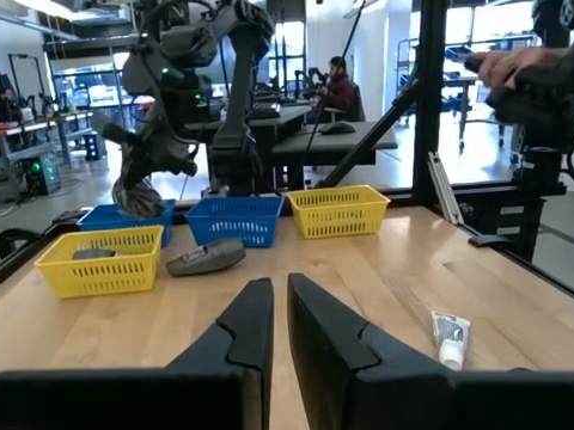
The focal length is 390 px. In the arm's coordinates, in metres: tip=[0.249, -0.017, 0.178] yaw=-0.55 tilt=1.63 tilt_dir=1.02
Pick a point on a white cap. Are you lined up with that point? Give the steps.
White cap: at (450, 351)
Where the gripper would land if it went straight down: below the picture
Offset right in the picture ~ 0.155 m
Offset up in the picture ~ 0.185 m
Picture right, in the arm's axes = (cos(yaw), sin(yaw)) = (cos(-0.55), sin(-0.55)) = (0.853, -0.523)
Picture up, in the arm's axes = (-sin(yaw), cos(yaw)) = (0.523, 0.853)
Move = offset right * picture right + offset up * picture up = 0.155 * (0.853, -0.523) + 0.185 * (0.523, 0.853) = (0.229, 0.077) m
Goal = tip + move = (0.249, -0.017) + (0.229, 0.077) = (0.478, 0.060) m
Distance to move = sqrt(0.229**2 + 0.077**2) = 0.242 m
Lined up (within 0.02 m)? 0.242 >= 0.02, so no
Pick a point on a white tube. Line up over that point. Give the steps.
White tube: at (450, 326)
Where the gripper would land if it went straight down: below the picture
Offset right in the picture ~ 0.180 m
Offset up in the picture ~ 0.233 m
Picture right, in the arm's axes = (cos(yaw), sin(yaw)) = (cos(-0.55), sin(-0.55)) = (0.853, -0.523)
Picture up, in the arm's axes = (-sin(yaw), cos(yaw)) = (0.523, 0.853)
Move = offset right * picture right + offset up * picture up = 0.180 * (0.853, -0.523) + 0.233 * (0.523, 0.853) = (0.275, 0.105) m
Goal = tip + move = (0.249, -0.017) + (0.275, 0.105) = (0.524, 0.088) m
Distance to move = sqrt(0.275**2 + 0.105**2) = 0.294 m
Lined up to begin with (within 0.02 m)? 0.294 >= 0.02, so no
